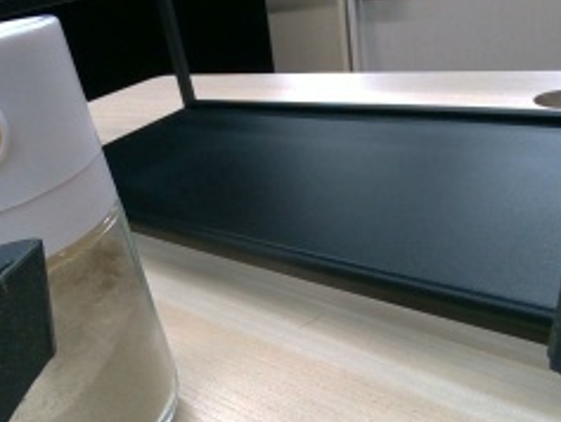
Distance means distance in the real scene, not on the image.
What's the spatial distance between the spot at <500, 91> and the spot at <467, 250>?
280 millimeters
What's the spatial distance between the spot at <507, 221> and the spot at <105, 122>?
482 millimeters
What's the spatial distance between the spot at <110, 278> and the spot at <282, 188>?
195 millimeters
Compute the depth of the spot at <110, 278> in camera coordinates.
145 millimeters
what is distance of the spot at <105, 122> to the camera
604 millimeters
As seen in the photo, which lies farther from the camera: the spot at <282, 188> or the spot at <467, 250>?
the spot at <282, 188>
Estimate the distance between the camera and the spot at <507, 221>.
263 millimeters
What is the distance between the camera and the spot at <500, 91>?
472 millimeters
